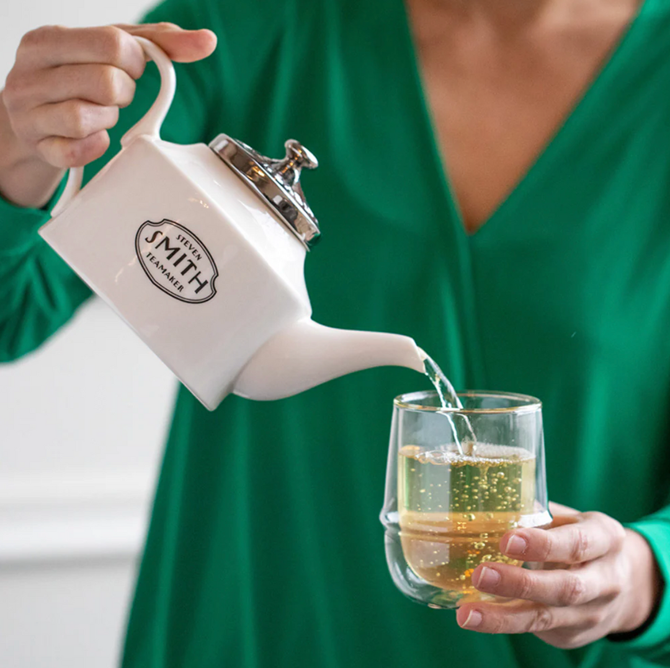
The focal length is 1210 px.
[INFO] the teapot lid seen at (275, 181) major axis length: 71mm.
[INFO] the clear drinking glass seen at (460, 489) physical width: 91mm.
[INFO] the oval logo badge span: 52mm.
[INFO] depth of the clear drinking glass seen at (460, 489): 637mm.
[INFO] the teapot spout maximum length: 97mm.
